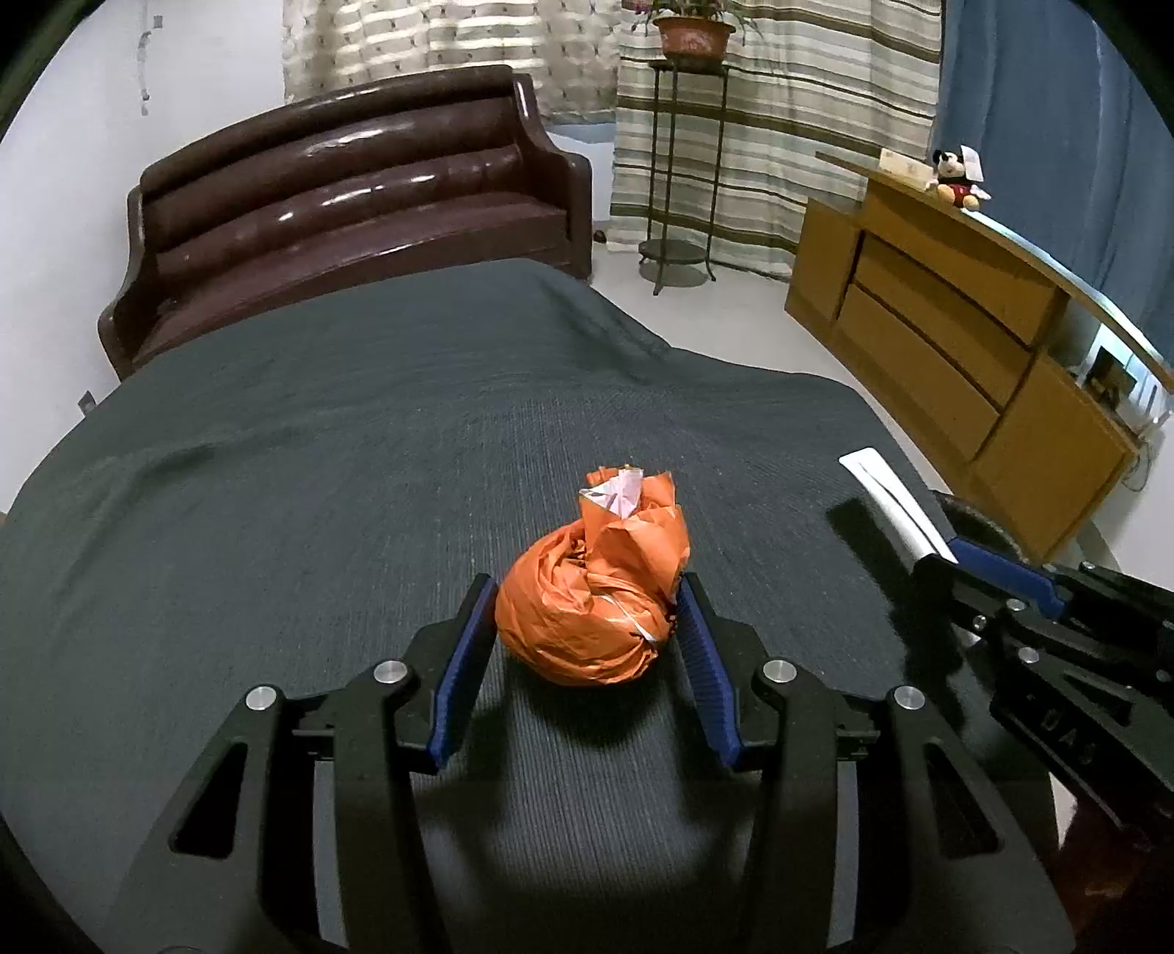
the crumpled orange bag width across (cm): 3.9
which farther the crumpled orange bag or the whole bench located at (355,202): whole bench
